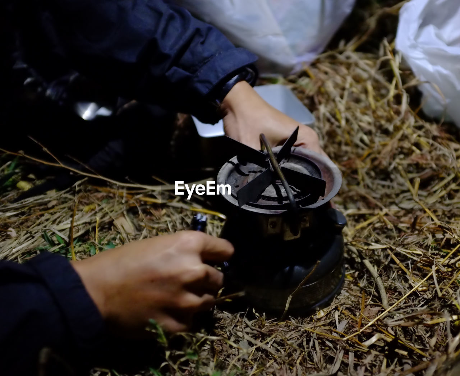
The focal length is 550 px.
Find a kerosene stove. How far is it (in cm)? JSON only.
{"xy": [283, 227], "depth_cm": 39.7}
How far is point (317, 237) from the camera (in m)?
0.431
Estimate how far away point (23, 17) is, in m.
0.581
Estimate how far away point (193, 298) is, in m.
0.382
